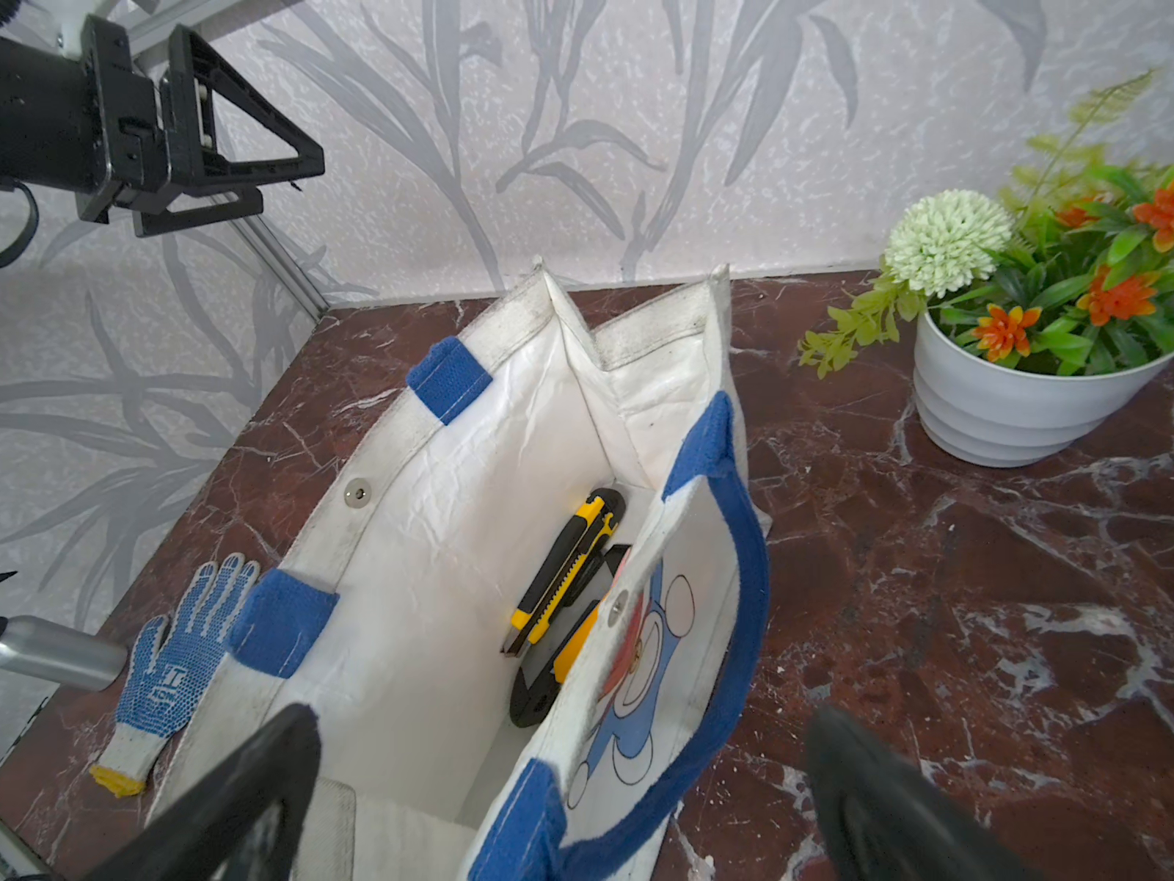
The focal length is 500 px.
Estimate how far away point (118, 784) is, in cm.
46.2
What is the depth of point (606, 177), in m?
0.575
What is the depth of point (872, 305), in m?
0.347
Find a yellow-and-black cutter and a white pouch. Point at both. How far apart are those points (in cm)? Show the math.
Yellow-and-black cutter: at (556, 585), depth ≈ 40.1 cm
White pouch: at (537, 411), depth ≈ 32.9 cm
Difference in the image plane ≈ 12.8 cm
Depth difference = 40.1 - 32.9 = 7.2 cm
Straight-line distance = √(difference in the image plane² + depth difference²) = √(12.8² + 7.2²) = 14.7 cm
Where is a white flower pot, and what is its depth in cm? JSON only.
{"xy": [1001, 417], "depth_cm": 32.0}
